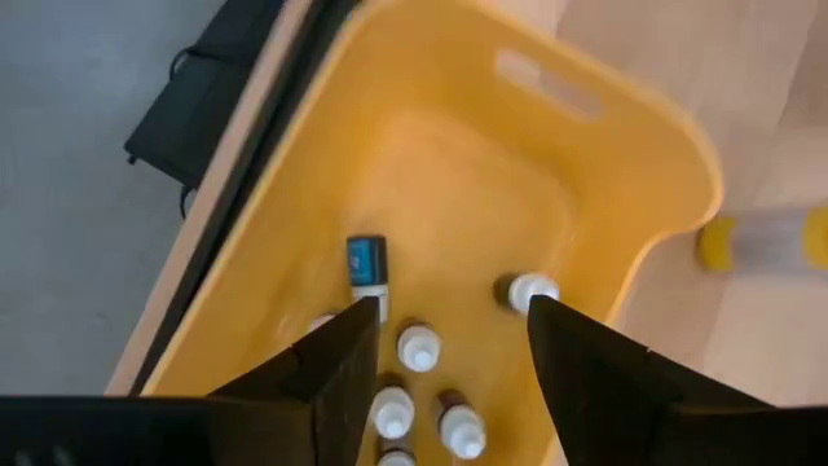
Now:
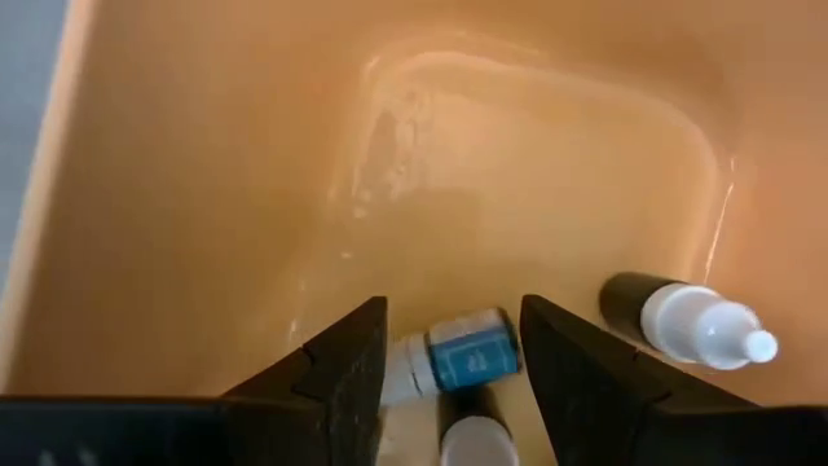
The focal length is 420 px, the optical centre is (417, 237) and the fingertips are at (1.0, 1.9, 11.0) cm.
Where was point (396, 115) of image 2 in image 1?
[396, 158]
